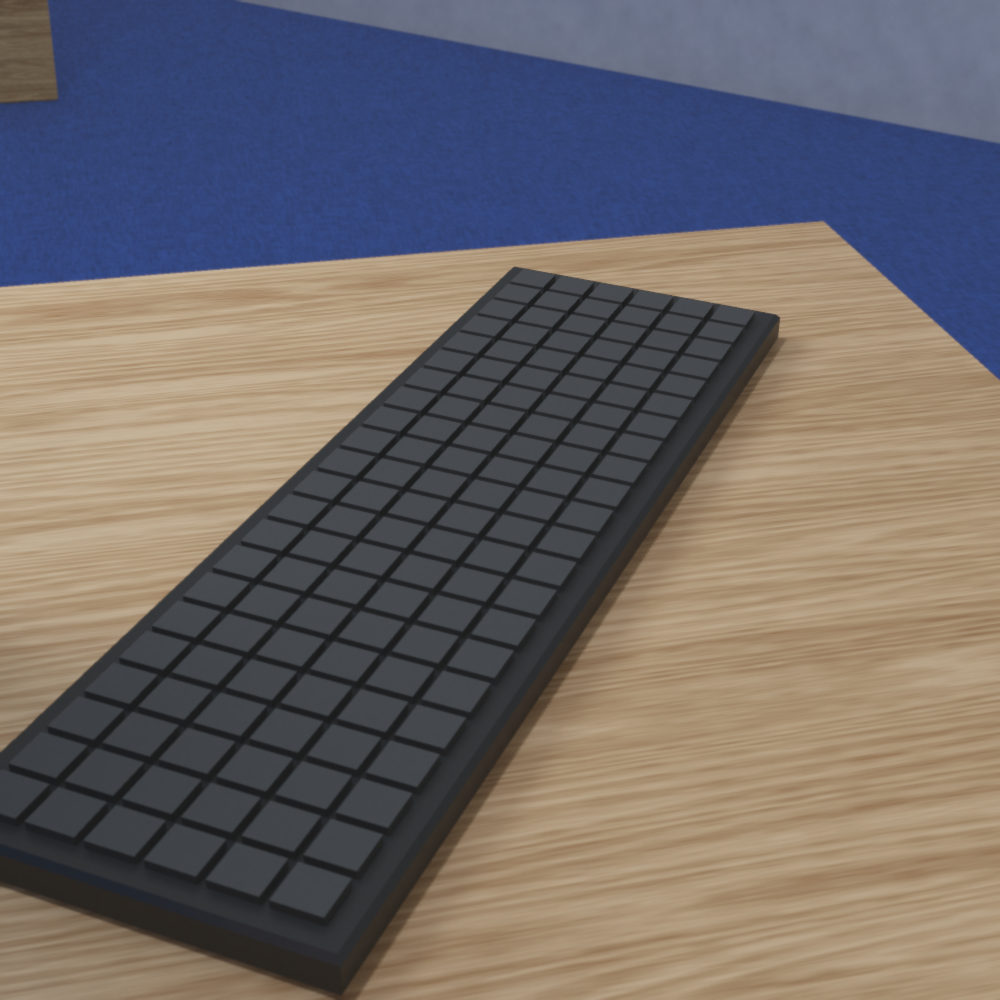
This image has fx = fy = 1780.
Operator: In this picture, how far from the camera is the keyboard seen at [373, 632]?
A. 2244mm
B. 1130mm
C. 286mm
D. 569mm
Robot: D
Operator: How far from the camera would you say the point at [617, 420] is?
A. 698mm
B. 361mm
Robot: A
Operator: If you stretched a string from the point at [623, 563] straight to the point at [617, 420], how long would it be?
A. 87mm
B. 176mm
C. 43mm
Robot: A
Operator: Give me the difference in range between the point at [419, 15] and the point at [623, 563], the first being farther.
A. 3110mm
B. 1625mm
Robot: A
